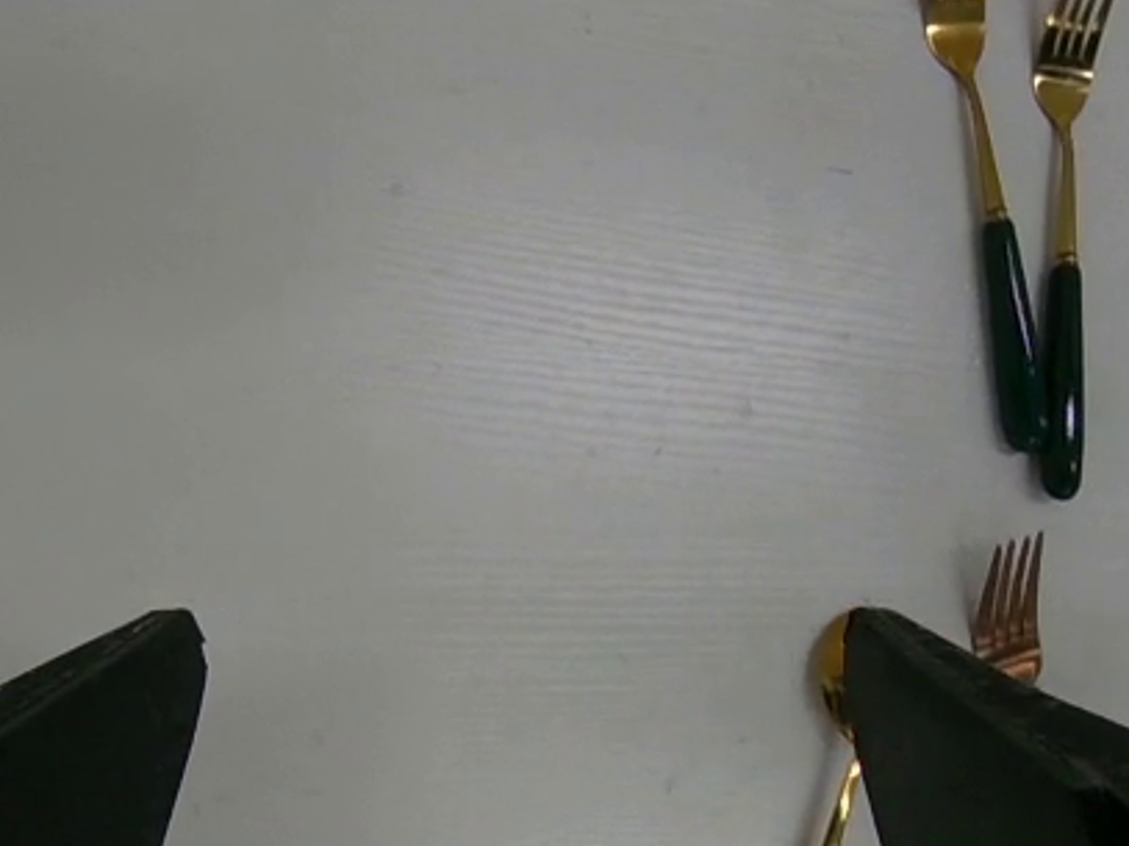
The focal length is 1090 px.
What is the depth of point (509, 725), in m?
0.343
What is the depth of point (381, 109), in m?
0.325
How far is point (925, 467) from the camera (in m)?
0.378
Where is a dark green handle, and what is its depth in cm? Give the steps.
Pixel: (1002, 264)
Endpoints: (997, 220), (1027, 451)
Apparent size = √((1027 - 997)² + (451 - 220)²) = 233 px
True size ≈ 8.1 cm
Depth = focal length · true size / apparent size = 1090 · 8.1 / 233 = 37.9 cm
